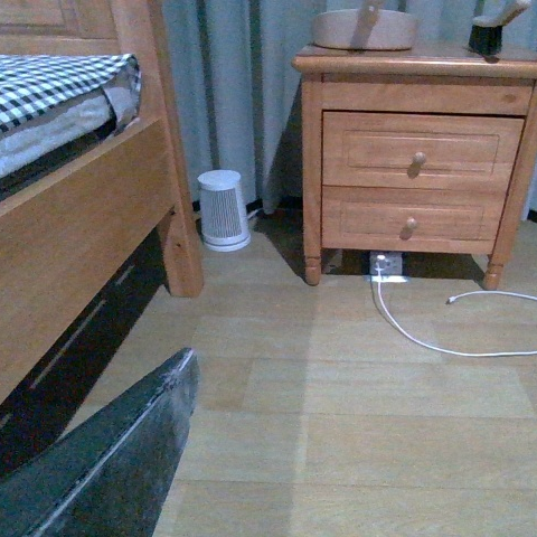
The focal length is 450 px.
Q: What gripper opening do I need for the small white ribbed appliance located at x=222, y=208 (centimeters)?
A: approx. 11.3 cm
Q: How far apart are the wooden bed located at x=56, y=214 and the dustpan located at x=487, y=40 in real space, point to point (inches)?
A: approx. 31.0 in
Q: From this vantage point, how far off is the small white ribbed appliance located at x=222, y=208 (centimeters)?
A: approx. 112.5 cm
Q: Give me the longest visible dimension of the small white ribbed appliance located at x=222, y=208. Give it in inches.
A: approx. 8.2 in
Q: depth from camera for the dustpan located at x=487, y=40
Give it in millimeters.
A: approx. 839 mm
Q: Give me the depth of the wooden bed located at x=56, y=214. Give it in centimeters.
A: approx. 50.8 cm
